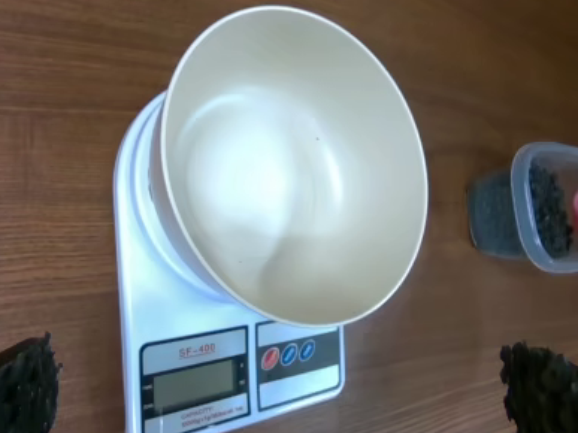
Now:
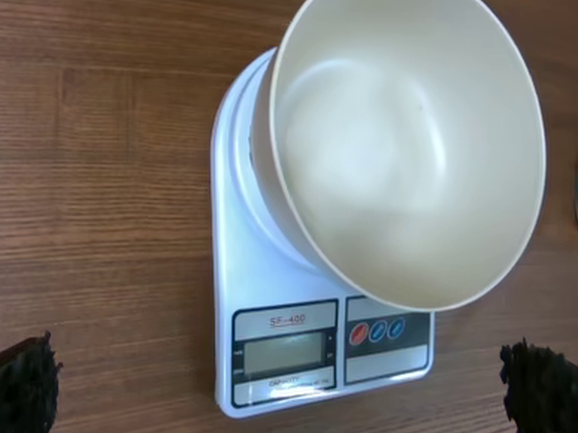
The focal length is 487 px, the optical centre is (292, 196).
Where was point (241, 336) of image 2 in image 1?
[149, 370]
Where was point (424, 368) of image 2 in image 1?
[337, 387]
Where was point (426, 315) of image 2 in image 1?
[335, 335]
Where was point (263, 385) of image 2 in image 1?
[175, 419]
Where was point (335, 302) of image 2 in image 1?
[244, 329]
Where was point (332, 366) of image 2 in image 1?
[245, 393]
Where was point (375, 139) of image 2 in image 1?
[275, 170]
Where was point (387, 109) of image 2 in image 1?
[285, 141]
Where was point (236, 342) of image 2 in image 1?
[145, 377]
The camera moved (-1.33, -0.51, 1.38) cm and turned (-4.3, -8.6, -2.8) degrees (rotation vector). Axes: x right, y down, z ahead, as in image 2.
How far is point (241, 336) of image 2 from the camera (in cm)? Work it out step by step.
In image 1: (149, 370)
Lens distortion: small
With the camera's turn undone = (149, 370) rotated by (4.3, 8.6, 2.8) degrees = (221, 320)
Parallax in x = 221 − 241 = -20 px
Pixels from centre = 221 − 292 = -71 px
Depth = (focal length × move right − pixels from centre × move ahead) ÷ parallax = (487 × (-1.33) − (-71) × 1.38) ÷ (-20) = (-647.71 − (-97.98)) ÷ (-20) = -549.73 ÷ (-20) = 27.5 cm
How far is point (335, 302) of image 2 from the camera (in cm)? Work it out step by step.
In image 1: (244, 329)
Lens distortion: small
With the camera's turn undone = (244, 329) rotated by (4.3, 8.6, 2.8) degrees = (312, 289)
Parallax in x = 312 − 335 = -23 px
Pixels from centre = 312 − 292 = 20 px
Depth = (focal length × move right − pixels from centre × move ahead) ÷ parallax = (487 × (-1.33) − 20 × 1.38) ÷ (-23) = (-647.71 − 27.6) ÷ (-23) = -675.31 ÷ (-23) = 29.4 cm
